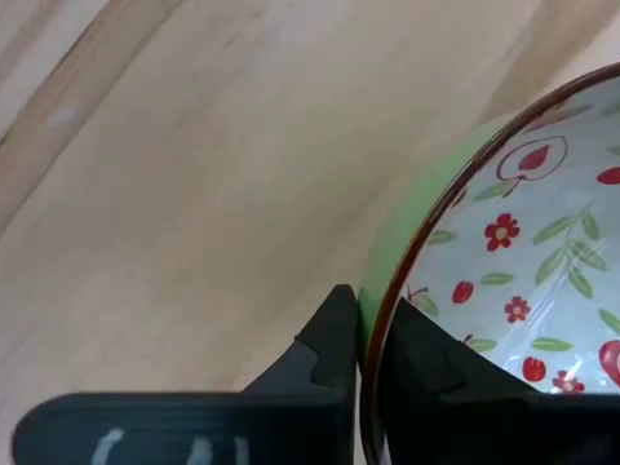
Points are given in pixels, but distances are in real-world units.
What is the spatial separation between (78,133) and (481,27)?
0.424ft

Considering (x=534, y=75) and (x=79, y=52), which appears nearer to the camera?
(x=79, y=52)

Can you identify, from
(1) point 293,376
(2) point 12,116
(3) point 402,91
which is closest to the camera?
(1) point 293,376

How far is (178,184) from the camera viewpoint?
121mm

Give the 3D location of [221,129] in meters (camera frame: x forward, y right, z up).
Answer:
(0.121, -0.025, 0.029)

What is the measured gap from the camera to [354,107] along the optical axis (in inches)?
5.20

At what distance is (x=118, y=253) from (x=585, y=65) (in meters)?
0.180

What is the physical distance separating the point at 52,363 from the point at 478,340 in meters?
0.128

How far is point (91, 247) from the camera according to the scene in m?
0.118

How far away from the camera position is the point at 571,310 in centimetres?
13.4

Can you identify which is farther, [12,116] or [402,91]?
[402,91]

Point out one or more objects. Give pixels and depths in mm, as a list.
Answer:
- fruit-pattern bowl (585, 246): 130 mm

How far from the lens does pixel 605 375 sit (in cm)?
13.3

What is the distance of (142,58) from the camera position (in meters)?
0.111

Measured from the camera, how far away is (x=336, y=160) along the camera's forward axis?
134mm

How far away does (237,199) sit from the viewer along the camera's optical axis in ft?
0.417

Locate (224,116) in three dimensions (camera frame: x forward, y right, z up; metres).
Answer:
(0.121, -0.024, 0.033)
